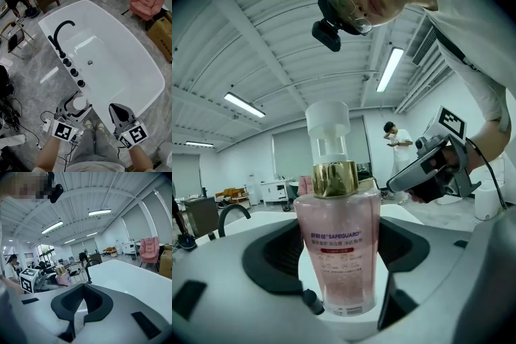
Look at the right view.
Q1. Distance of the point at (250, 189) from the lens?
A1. 2.732m

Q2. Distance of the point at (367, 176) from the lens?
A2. 1.944m

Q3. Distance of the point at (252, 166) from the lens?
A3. 3.059m

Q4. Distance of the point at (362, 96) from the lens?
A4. 2.421m

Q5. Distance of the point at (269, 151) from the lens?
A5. 3.123m

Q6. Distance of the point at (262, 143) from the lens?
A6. 3.090m

